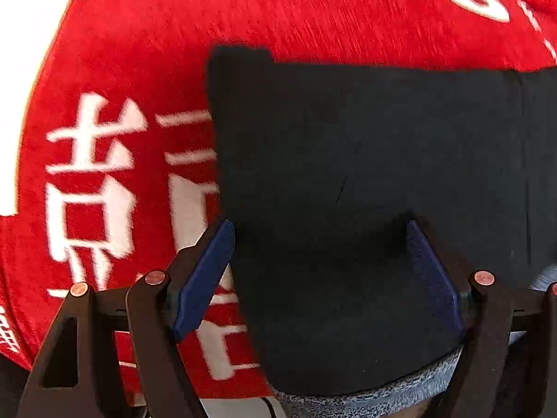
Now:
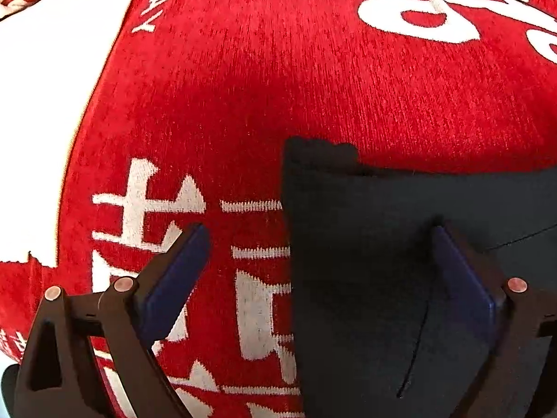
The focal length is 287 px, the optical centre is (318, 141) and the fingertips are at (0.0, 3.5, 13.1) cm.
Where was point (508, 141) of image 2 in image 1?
[413, 61]
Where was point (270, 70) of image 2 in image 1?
[201, 15]
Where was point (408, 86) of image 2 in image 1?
[319, 21]
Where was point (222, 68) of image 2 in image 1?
[160, 17]
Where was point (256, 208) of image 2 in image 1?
[188, 120]
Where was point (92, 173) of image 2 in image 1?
[49, 117]
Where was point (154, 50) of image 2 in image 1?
[102, 9]
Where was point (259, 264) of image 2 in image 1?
[191, 167]
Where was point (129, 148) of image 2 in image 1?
[80, 89]
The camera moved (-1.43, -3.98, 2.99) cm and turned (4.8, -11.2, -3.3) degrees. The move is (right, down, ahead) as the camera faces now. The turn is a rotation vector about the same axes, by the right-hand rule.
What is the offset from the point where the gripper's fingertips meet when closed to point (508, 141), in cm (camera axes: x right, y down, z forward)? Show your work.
Match in image 1: (413, 61)
Lens distortion: too large to triangulate
Estimated depth ≈ 17.7 cm
Right of the camera ≈ 13.9 cm
Down from the camera ≈ 0.0 cm
Offset = (right, down, depth) - fingertips = (13.9, 0.0, 17.7) - (0.0, 3.5, 13.1) = (13.9, -3.5, 4.6) cm
Would the fingertips close on that exact spot? no
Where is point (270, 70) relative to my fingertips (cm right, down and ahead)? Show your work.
Match in image 1: (201, 15)
Lens distortion: too large to triangulate
Estimated depth ≈ 19.6 cm
Right of the camera ≈ -3.4 cm
Down from the camera ≈ -5.0 cm
Offset = (right, down, depth) - fingertips = (-3.4, -5.0, 19.6) - (0.0, 3.5, 13.1) = (-3.4, -8.5, 6.5) cm
Would the fingertips close on that exact spot? no
